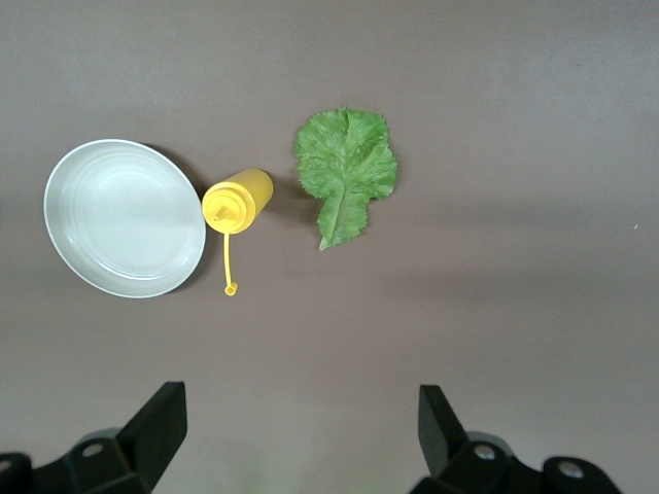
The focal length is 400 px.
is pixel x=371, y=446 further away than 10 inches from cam Yes.
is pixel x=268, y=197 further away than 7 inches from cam Yes.
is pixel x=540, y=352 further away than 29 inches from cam No.
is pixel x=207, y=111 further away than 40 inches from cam No.
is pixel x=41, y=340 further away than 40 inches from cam No.
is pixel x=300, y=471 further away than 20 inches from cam Yes.
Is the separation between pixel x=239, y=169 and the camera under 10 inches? No.
